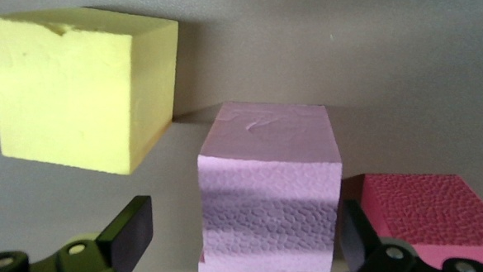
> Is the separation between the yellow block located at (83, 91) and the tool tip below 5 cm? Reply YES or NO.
NO
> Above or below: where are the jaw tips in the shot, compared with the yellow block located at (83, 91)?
below
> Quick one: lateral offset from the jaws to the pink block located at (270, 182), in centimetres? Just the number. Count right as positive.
+1.2
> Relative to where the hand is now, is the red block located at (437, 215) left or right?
right
